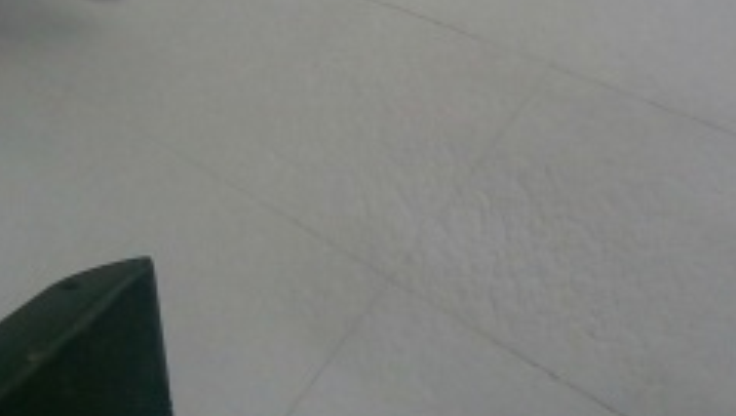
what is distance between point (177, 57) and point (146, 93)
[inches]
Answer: 0.8 inches.
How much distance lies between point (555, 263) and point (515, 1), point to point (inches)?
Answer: 4.2 inches.
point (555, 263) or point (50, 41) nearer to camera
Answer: Point (555, 263).
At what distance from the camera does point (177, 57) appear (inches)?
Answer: 10.8 inches.
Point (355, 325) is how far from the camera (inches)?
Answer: 7.6 inches.
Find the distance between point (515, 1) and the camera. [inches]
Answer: 9.6 inches.
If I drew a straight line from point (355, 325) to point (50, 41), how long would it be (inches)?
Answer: 7.7 inches.
